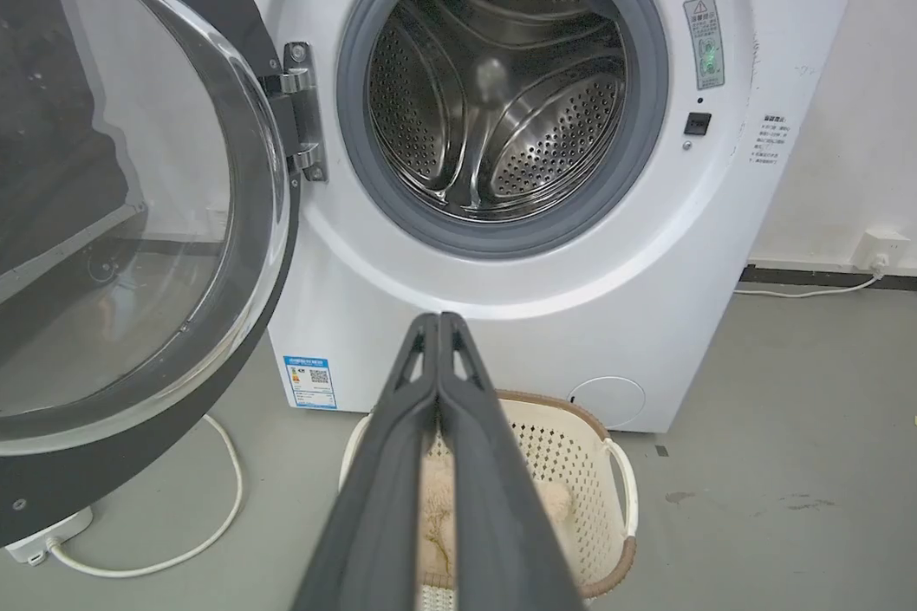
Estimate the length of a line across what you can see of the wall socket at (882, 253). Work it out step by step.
Real size ≈ 10.4 cm
Endpoints: (860, 242), (899, 261)
Size in the image = √((899 − 860)² + (261 − 242)²) = 43 px
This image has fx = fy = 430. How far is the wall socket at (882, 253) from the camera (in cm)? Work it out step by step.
Distance = focal length × real size ÷ size in the image = 430 × 10.4 ÷ 43 = 104.0 cm
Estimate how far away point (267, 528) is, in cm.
55.7
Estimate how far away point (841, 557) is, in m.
0.523
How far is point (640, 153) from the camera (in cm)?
44.7
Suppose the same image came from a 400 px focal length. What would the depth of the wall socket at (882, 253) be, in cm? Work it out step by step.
Distance = focal length × real size ÷ size in the image = 400 × 10.4 ÷ 43 = 96.7 cm
